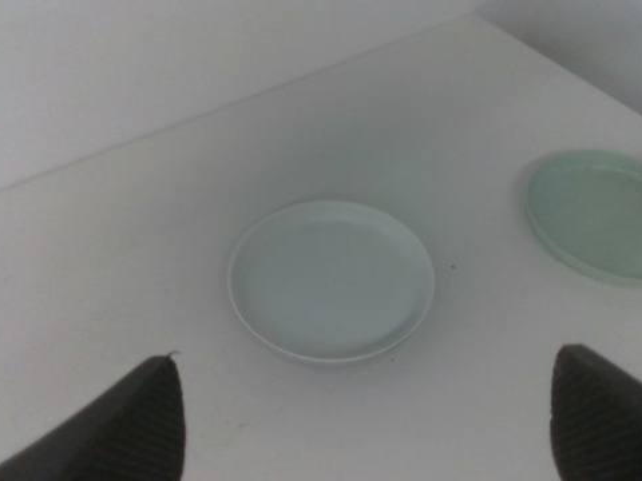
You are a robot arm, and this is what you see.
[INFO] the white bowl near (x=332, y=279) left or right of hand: left
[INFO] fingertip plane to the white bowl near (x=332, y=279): 41.4 cm
